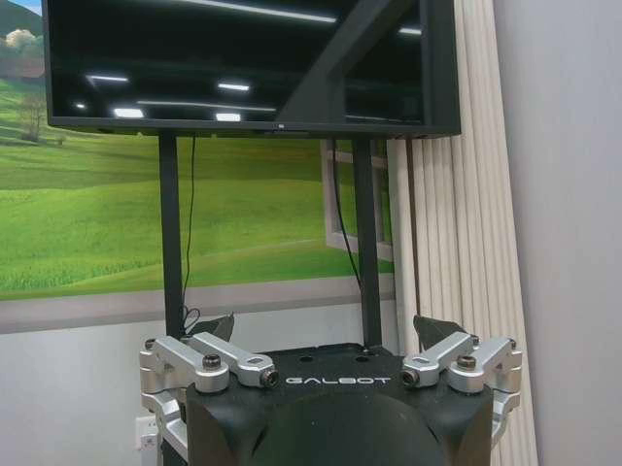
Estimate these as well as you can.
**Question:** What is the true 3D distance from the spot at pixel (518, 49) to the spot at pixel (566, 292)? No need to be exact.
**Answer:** Just about 708 millimeters.

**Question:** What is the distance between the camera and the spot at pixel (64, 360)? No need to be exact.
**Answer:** Around 995 millimeters.

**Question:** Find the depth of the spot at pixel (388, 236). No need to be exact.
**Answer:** Looks like 1182 millimeters.

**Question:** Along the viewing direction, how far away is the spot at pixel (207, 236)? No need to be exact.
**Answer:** About 1079 millimeters from the camera.

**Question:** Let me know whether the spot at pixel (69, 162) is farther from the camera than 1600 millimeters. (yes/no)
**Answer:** No.

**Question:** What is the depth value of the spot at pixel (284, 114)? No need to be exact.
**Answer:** 885 millimeters or so.

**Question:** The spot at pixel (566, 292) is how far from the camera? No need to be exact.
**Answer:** Maybe 1004 millimeters.

